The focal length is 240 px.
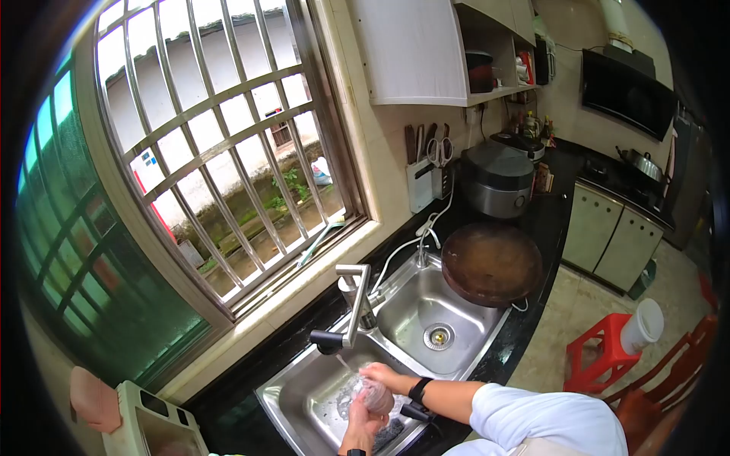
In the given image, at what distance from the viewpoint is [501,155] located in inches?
30.54

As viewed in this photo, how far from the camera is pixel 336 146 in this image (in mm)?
706

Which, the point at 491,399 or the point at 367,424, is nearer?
the point at 491,399

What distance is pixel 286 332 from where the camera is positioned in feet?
2.124

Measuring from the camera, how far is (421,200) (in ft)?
2.803

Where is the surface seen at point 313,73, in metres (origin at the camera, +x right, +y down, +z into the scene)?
(-0.165, -0.484, 0.540)

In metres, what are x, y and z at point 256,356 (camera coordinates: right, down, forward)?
(-0.345, 0.351, 0.586)

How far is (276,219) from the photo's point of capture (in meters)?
3.956

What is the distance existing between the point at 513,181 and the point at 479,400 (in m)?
0.748

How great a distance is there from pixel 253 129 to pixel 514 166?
0.872m

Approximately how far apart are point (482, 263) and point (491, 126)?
111.3cm

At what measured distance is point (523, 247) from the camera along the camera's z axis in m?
0.682

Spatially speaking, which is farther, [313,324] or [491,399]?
[313,324]

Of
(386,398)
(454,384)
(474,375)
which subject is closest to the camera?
(454,384)

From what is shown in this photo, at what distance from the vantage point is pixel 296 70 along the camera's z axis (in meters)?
0.530

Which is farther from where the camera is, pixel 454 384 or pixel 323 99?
pixel 323 99

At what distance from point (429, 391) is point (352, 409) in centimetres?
16.6

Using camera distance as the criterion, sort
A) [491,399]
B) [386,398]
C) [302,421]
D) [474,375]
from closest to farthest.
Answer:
[491,399], [386,398], [474,375], [302,421]

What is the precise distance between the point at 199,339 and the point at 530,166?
1229 mm

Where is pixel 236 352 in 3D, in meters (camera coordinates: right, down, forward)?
(-0.386, 0.325, 0.538)

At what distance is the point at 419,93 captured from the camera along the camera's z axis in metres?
0.448

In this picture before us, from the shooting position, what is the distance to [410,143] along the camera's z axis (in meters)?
0.719

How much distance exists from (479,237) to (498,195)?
0.181 metres
